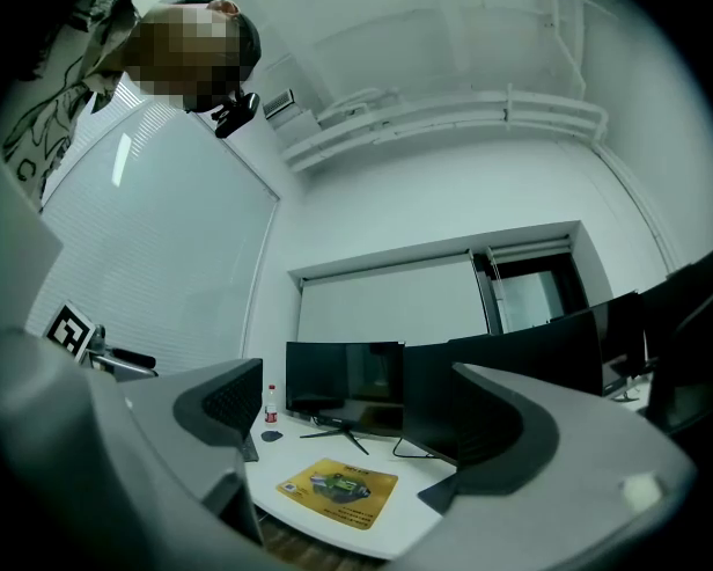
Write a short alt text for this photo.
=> A fisheye view past two grey gripper jaws shows a white desk with a yellow mat, a bottle and several dark monitors.
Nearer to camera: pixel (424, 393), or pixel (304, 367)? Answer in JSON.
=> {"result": "pixel (424, 393)"}
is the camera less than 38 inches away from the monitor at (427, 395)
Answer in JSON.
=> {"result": true}
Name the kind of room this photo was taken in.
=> An office or computer workspace
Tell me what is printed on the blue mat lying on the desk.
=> The mat on the desk is yellow rather than blue, and it has a greenish machine-like picture and some text printed on it.
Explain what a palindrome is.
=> A palindrome is a word or phrase that reads the same forwards and backwards, such as "level".
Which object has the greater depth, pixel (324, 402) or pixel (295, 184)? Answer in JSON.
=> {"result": "pixel (295, 184)"}
